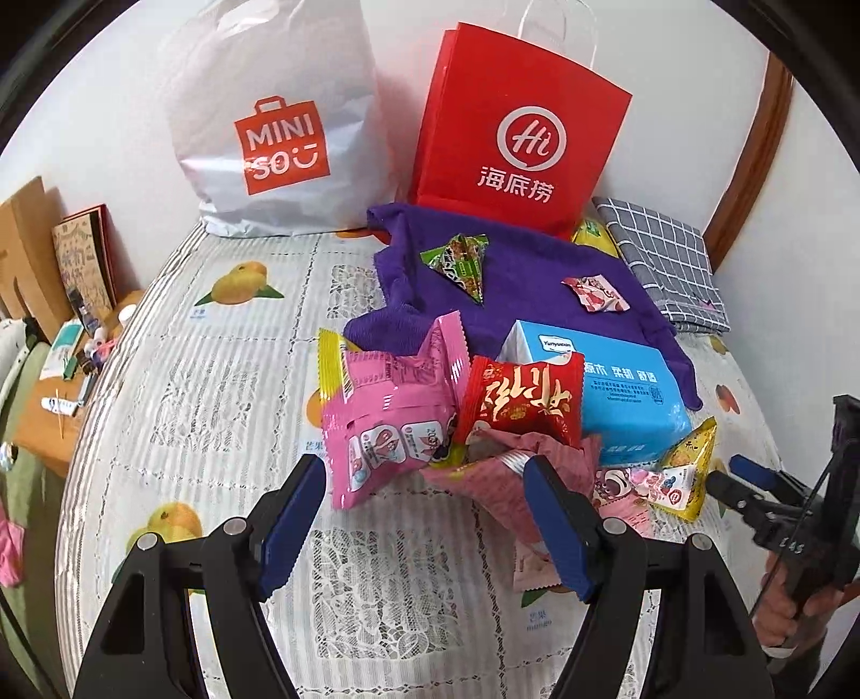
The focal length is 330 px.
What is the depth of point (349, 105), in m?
0.225
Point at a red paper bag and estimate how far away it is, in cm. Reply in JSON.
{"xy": [521, 127], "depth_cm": 28.0}
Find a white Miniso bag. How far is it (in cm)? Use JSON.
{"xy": [276, 117], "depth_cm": 21.8}
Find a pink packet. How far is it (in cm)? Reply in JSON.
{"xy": [389, 421], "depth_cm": 16.0}
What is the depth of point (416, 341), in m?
0.231
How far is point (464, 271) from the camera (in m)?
0.292
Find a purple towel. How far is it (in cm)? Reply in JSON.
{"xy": [527, 265], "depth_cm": 38.3}
